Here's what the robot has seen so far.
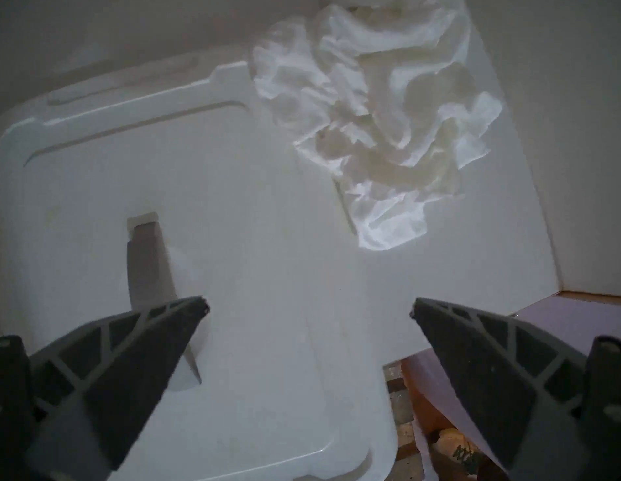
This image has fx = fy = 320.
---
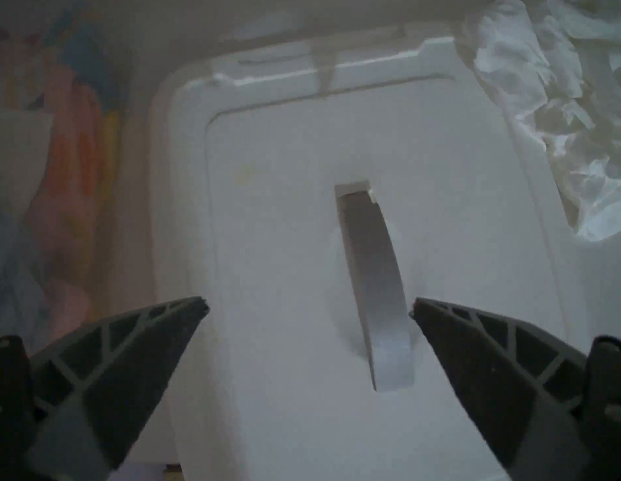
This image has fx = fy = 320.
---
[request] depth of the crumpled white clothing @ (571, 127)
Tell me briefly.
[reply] Estimated at 20.3 cm.
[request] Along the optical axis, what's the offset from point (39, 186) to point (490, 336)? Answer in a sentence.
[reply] I'd say -9.2 cm.
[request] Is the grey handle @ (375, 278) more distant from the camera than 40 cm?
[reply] No
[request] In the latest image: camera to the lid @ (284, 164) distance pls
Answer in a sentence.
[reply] It's roughly 23.0 cm from the lens.
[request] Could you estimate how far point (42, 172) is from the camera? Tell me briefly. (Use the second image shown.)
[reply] Roughly 16.9 cm from the viewpoint.
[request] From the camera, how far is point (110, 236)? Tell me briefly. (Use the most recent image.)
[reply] 23.3 cm or so.
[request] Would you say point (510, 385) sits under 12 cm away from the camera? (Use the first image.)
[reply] Yes
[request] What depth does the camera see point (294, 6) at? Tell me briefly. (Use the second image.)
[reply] 26.1 cm or so.
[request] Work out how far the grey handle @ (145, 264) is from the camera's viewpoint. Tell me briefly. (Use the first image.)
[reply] Depth: 23.2 cm.
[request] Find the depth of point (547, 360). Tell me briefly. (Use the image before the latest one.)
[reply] Close to 6.7 cm.
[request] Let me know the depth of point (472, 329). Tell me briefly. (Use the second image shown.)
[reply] Looks like 8.1 cm.
